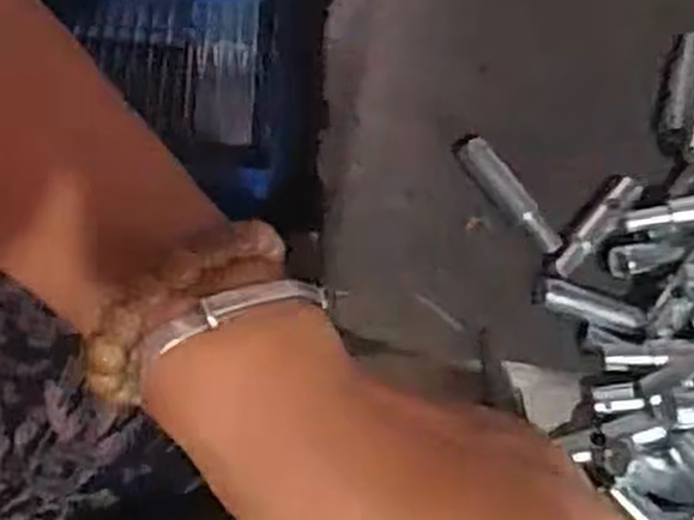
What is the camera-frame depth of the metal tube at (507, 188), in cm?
35.8
